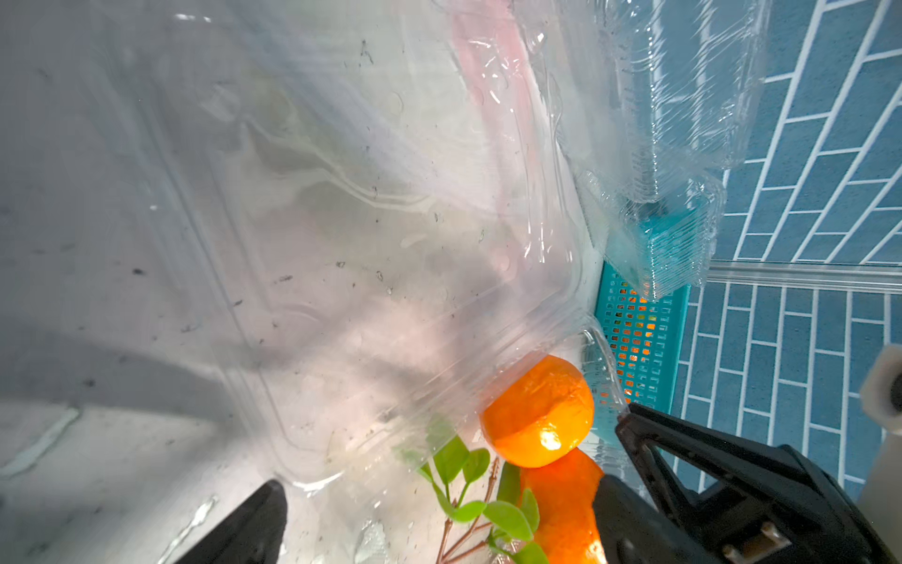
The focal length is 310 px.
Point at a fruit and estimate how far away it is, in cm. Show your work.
Location: (537, 421)
Edge pixels: (499, 454), (585, 381)
Apparent span = √((585 - 499)² + (454 - 381)²) = 113 px
Actual span ≈ 5.8 cm
Depth = focal length · actual span / apparent span = 310 · 5.8 / 113 = 15.9 cm
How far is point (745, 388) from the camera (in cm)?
60.9
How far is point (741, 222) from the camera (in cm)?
55.8
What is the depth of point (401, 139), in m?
0.143
